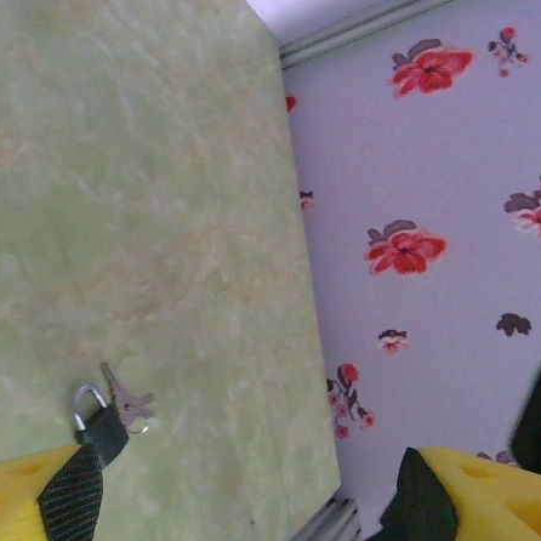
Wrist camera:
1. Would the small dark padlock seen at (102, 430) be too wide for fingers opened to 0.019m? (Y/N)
Y.
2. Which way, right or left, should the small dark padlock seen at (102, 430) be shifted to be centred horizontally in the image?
right
